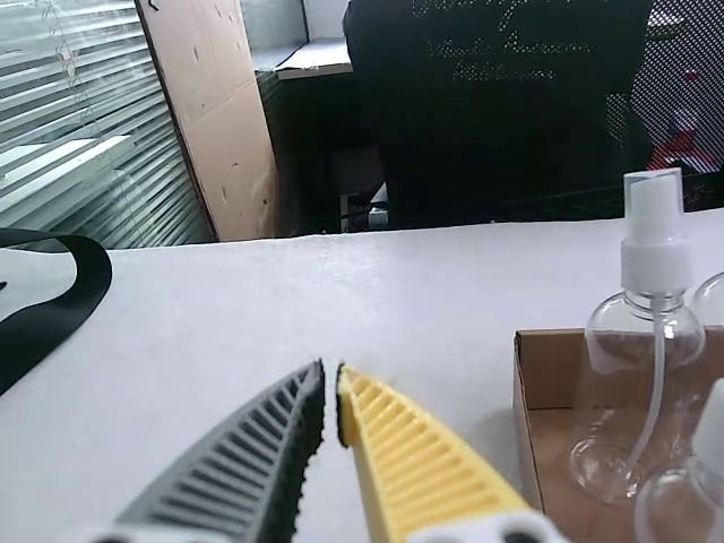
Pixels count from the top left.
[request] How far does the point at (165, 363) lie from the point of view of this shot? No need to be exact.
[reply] 15 in
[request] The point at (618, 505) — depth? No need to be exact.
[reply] 9 in
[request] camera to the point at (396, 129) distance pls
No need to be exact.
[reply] 24 in
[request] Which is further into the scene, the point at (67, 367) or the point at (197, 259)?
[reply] The point at (197, 259)
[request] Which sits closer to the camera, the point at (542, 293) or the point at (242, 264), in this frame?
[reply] The point at (542, 293)
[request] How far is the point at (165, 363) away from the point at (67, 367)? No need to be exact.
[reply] 3 in
